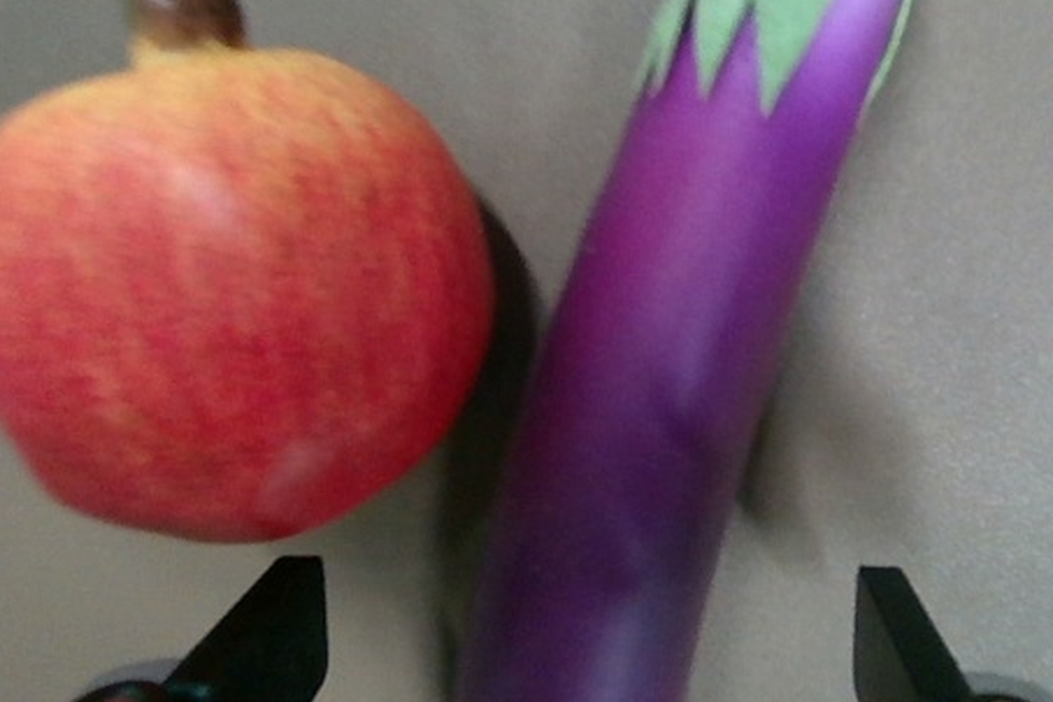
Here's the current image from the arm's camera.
- how wide the apple is?
- Around 6.8 centimetres, I'd say.
- What is the distance between the camera and the apple?
- Close to 10.8 centimetres.
